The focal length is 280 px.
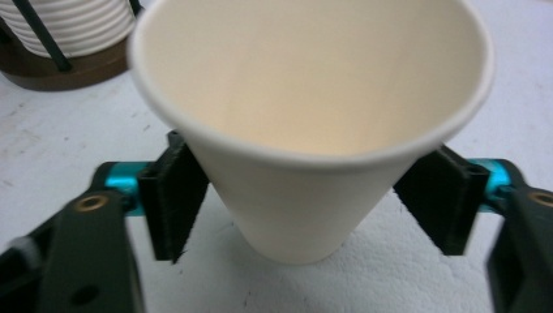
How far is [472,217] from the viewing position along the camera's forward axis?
0.070m

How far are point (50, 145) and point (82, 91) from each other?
0.045m

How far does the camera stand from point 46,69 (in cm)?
17.9

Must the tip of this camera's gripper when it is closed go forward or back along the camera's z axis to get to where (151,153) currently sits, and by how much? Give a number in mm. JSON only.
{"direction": "forward", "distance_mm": 39}

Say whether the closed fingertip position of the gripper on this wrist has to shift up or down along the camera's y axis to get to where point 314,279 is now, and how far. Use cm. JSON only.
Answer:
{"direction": "down", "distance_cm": 4.3}

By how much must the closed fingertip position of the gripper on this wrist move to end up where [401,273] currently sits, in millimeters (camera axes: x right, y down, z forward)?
(42, 41, 2)

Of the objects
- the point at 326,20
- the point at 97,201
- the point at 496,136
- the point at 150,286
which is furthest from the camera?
the point at 496,136

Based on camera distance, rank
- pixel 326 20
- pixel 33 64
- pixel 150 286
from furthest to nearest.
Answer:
pixel 33 64, pixel 150 286, pixel 326 20

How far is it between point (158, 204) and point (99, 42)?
0.561 feet

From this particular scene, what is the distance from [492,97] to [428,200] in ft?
0.466

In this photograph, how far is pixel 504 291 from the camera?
61 millimetres

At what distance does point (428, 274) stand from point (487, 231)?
0.036 m

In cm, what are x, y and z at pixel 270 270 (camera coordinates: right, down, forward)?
(-0.2, 4.6, 11.5)

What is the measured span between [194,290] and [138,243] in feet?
0.101

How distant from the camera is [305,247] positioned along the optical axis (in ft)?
0.273

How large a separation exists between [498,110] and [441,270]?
0.114 m

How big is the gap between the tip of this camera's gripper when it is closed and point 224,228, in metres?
0.043

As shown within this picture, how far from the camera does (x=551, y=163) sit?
0.146 m

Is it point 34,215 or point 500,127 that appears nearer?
point 34,215

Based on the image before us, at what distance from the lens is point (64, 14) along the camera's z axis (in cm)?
16.6

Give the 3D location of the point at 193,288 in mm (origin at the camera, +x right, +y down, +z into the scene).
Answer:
(-32, 52, 111)

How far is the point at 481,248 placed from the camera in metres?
0.120

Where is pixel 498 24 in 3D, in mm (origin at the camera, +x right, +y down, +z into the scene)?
(182, -108, 230)

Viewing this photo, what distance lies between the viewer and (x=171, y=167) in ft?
0.242

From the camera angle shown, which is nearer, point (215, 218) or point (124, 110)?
point (215, 218)

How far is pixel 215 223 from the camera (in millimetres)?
127
